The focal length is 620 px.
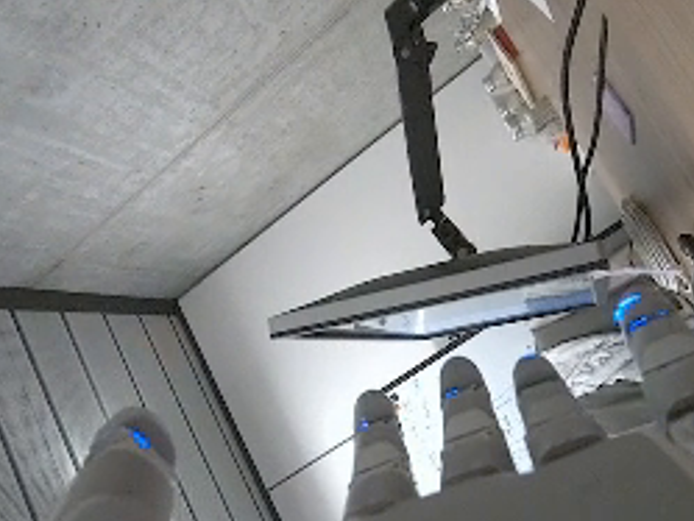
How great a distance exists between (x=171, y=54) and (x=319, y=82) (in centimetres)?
51.9

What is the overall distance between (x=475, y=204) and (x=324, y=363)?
816 mm

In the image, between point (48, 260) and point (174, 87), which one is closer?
point (174, 87)

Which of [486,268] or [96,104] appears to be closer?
[486,268]

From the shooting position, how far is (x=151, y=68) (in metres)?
1.501

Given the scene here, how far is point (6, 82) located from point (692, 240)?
1292mm

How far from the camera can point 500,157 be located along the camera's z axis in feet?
7.272

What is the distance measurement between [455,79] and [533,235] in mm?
583

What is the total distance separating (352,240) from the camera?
8.033ft

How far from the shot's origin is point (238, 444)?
2.493m

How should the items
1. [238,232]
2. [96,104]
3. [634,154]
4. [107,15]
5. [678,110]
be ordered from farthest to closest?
[238,232] > [96,104] > [107,15] > [634,154] > [678,110]

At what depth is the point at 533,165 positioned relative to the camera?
217.9cm

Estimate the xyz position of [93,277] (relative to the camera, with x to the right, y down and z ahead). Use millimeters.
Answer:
(-870, 61, 2123)

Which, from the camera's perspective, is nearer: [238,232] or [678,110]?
[678,110]

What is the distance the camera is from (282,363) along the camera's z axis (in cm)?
250.5

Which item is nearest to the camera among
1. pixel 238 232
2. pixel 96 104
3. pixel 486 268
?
pixel 486 268

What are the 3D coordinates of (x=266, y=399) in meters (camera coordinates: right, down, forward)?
(-0.335, 0.537, 2.516)

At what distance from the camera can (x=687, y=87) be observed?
1.576ft

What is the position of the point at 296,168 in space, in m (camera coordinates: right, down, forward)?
(-0.180, -0.293, 2.253)

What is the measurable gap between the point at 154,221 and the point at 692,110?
5.899 ft

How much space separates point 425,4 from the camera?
0.881 m

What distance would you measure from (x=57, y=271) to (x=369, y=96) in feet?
3.739

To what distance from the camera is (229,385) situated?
256.7 centimetres
